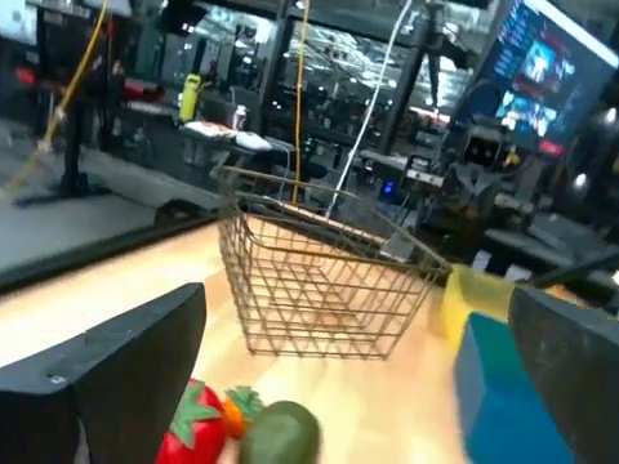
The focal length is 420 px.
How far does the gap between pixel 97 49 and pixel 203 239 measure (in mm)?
1928

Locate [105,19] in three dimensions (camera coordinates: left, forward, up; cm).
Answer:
(99.7, 203.5, 103.4)

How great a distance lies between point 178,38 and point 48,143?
138.0 centimetres

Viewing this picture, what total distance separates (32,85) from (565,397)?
9.401 ft

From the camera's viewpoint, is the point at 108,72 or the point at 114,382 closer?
the point at 114,382

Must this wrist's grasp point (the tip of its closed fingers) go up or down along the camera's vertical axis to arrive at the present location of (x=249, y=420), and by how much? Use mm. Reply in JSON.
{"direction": "down", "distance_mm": 119}

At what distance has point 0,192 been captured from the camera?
8.592 feet

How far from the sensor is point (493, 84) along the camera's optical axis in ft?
3.469

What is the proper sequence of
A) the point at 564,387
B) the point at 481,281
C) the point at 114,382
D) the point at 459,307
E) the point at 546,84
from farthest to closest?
the point at 546,84 > the point at 481,281 > the point at 459,307 > the point at 564,387 > the point at 114,382

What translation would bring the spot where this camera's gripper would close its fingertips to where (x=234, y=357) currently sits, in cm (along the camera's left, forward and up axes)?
(8.3, 28.9, -10.0)

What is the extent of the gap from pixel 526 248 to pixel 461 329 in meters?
0.570

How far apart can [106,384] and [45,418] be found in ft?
0.041

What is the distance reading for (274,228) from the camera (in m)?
0.789

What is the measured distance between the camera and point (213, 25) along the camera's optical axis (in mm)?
3515

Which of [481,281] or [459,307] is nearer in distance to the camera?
[459,307]

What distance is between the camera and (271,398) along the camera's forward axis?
1.176ft

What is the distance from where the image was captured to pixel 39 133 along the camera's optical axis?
3.383 metres

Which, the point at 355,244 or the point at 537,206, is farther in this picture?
the point at 355,244

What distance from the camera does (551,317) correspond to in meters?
0.092

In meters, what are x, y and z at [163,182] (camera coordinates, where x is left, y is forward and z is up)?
(1.314, 3.752, 0.444)

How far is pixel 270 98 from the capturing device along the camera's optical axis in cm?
351.6

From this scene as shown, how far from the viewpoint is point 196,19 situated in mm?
3527

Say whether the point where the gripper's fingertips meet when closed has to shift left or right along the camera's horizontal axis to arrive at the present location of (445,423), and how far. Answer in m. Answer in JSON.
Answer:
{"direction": "right", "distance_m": 0.118}

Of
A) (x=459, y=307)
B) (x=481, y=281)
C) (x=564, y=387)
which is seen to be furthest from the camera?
(x=481, y=281)

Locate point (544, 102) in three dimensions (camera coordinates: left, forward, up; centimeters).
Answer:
(-67.6, 119.2, 37.3)

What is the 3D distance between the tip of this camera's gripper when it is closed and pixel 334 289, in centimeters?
50.3

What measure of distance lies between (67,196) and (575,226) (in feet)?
9.704
